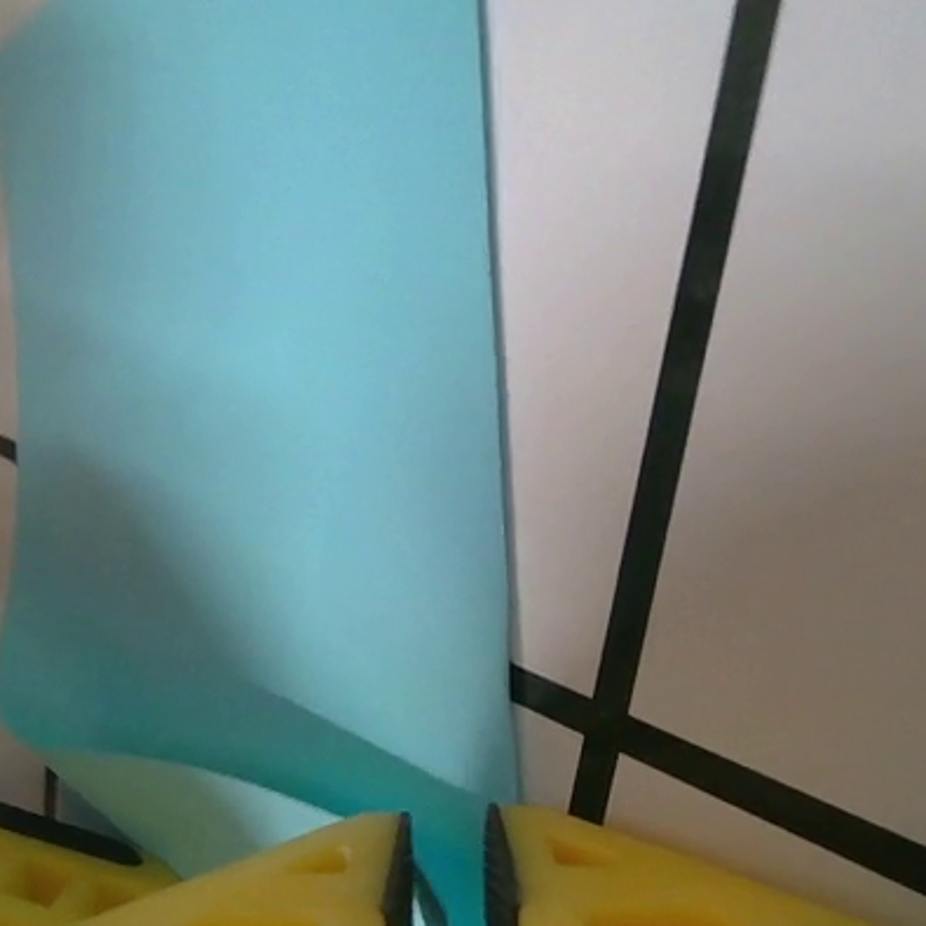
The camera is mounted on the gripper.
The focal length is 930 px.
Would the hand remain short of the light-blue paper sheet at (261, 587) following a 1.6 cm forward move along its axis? Yes.
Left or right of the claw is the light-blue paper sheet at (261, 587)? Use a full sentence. Compared with the jaws, the light-blue paper sheet at (261, 587) is off to the left.
